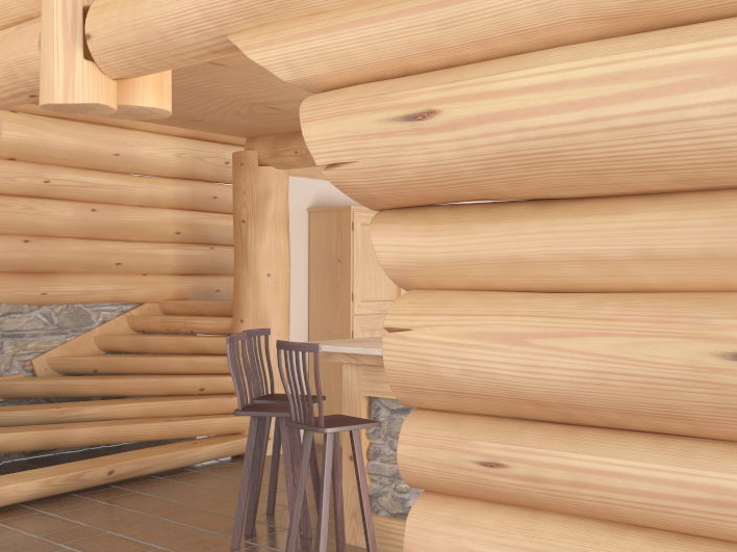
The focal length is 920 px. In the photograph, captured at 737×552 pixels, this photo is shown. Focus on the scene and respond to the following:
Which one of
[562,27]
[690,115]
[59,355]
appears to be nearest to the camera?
[690,115]

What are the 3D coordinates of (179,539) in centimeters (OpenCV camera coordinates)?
(-121, 169, 590)

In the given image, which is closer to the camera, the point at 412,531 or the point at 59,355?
the point at 412,531

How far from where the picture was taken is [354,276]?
912 cm

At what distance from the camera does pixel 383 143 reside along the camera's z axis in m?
3.44

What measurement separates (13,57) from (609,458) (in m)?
4.07

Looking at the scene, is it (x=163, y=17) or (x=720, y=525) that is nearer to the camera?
(x=720, y=525)

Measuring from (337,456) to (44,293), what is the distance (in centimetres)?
428

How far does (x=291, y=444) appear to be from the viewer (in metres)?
5.91

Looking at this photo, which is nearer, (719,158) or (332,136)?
(719,158)

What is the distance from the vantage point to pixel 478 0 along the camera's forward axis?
10.7 ft

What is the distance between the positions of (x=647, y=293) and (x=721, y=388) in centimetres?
43

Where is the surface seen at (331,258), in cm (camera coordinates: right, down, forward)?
(-37, -18, 928)

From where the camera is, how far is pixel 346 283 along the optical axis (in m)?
9.15

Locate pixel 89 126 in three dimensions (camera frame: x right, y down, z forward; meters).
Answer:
(-2.71, -1.45, 8.90)

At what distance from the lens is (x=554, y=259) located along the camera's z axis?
314 centimetres

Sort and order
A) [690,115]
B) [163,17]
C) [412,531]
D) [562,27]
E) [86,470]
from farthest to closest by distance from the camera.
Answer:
[86,470], [163,17], [412,531], [562,27], [690,115]

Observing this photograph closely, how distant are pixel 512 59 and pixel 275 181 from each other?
227 inches

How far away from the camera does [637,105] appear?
9.18 ft

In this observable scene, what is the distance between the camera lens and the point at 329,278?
930cm

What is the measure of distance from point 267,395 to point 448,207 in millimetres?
3281

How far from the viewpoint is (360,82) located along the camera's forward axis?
3.79 m

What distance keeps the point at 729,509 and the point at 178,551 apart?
3811mm
